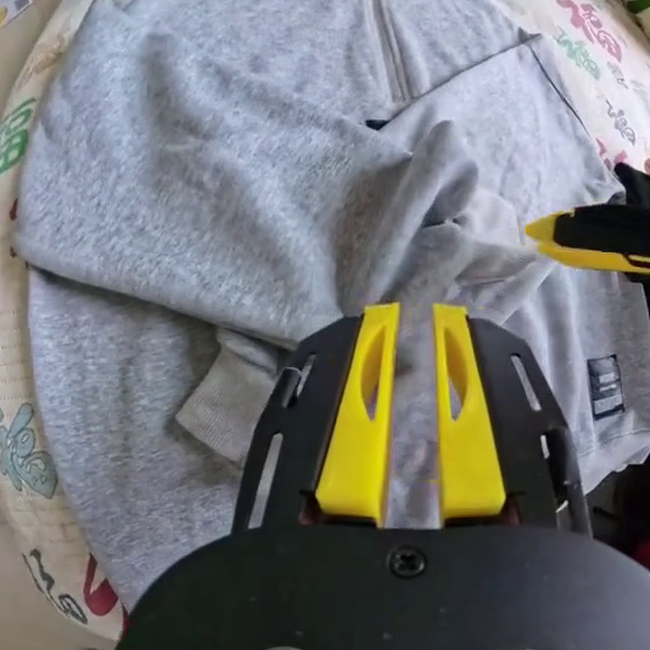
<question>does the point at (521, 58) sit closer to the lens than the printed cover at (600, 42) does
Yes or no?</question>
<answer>yes</answer>
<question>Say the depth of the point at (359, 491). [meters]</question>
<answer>~0.066m</answer>
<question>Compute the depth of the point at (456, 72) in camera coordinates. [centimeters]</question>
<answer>~28.4cm</answer>
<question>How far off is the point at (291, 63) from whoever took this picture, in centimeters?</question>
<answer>~25.8cm</answer>
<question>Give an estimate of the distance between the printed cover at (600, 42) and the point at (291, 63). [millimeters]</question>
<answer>~708mm</answer>
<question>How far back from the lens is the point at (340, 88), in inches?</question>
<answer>~10.4in</answer>
